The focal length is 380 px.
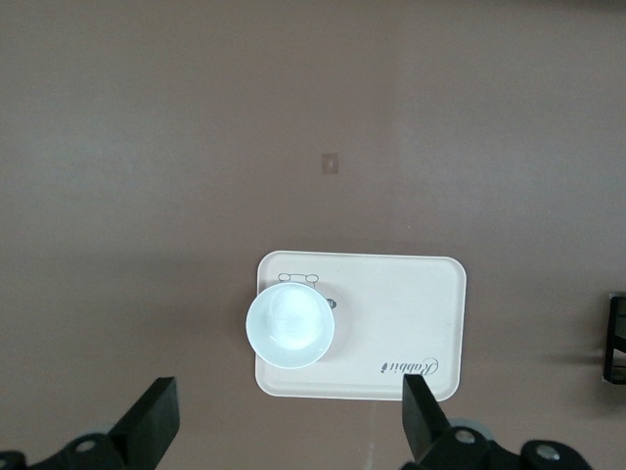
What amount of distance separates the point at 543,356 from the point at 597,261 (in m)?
0.163

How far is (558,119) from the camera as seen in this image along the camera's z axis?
1.781 feet

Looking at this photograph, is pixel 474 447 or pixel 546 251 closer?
pixel 474 447

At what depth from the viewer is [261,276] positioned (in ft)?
1.844

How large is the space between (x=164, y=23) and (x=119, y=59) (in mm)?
82

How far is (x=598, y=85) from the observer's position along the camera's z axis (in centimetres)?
53.8

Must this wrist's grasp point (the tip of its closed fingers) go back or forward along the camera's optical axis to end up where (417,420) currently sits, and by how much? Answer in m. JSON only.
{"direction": "back", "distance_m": 0.037}

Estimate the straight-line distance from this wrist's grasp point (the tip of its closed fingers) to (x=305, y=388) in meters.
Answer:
0.441

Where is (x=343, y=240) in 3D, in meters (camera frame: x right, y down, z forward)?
(0.041, 0.002, 0.559)

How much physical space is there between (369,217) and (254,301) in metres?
0.202

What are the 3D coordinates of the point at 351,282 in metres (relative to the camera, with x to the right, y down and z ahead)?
(0.053, 0.064, 0.562)

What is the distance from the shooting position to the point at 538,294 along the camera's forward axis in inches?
22.18

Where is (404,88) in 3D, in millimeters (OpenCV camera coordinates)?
(127, -216, 541)

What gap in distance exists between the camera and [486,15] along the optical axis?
0.532m

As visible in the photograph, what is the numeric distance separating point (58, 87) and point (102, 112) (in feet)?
0.236

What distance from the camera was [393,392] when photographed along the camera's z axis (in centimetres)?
57.3

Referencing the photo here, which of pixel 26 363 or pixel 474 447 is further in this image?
pixel 26 363

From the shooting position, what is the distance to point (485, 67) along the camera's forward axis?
0.537 m

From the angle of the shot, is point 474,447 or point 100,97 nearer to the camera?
point 474,447

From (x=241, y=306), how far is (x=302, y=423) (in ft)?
0.669

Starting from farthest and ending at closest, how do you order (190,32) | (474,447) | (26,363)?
(26,363), (190,32), (474,447)

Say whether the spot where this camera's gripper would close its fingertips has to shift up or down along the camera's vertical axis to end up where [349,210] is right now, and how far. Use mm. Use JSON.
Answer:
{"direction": "up", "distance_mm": 105}

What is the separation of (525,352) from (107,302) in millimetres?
638

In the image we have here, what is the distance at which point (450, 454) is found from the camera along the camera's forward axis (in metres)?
0.097

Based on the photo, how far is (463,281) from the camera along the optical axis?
1.835ft

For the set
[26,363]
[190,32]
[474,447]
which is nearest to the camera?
[474,447]

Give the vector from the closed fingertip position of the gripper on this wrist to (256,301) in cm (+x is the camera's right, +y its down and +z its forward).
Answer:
(-7.0, 2.2, 35.1)
